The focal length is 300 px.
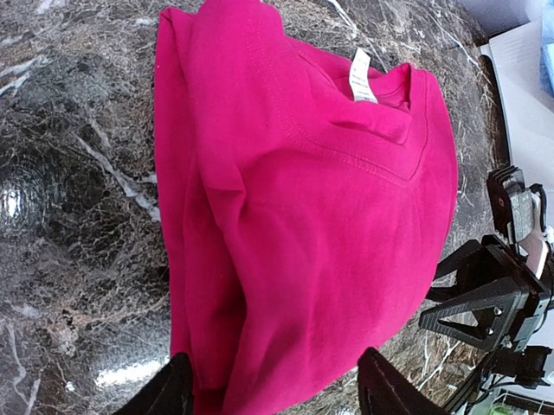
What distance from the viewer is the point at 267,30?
12.8cm

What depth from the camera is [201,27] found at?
4.65 inches

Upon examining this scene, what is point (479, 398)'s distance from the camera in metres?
0.432

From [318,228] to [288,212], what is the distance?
1.6 centimetres

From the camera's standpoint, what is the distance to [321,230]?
0.424 ft

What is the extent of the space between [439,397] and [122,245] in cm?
46.0

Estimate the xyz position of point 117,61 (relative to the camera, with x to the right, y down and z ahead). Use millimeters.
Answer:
(-82, -79, 132)

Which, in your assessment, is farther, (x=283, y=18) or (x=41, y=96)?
(x=283, y=18)

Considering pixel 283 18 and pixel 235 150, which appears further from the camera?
pixel 283 18

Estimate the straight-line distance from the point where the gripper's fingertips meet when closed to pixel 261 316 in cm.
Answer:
1.9

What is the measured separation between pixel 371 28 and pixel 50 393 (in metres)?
0.373

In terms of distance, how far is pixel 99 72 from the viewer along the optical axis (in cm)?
12.7

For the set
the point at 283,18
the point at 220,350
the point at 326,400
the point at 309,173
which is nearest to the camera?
the point at 220,350

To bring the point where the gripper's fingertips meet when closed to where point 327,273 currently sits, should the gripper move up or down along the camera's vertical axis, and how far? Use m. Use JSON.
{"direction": "up", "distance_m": 0.026}

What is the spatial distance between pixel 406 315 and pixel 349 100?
133 mm

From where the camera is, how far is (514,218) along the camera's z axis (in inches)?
6.43

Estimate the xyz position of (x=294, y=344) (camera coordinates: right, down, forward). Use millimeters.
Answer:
(10, 53, 107)

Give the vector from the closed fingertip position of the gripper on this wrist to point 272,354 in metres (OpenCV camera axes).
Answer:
(-0.001, 0.001, 0.011)

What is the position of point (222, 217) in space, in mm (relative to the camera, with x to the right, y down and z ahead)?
(-19, 4, 119)

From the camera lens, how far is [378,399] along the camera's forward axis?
72 millimetres

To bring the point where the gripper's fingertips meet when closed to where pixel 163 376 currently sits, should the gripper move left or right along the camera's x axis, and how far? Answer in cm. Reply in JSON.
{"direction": "left", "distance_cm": 3.3}

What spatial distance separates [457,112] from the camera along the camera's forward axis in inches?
12.86

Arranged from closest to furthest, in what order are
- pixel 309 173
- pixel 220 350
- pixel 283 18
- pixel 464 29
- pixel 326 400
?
pixel 220 350, pixel 309 173, pixel 283 18, pixel 326 400, pixel 464 29

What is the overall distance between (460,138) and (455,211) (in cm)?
9.9

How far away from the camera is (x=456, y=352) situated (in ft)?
1.122

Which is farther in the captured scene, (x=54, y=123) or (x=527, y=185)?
(x=527, y=185)

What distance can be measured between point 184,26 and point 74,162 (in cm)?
8.9
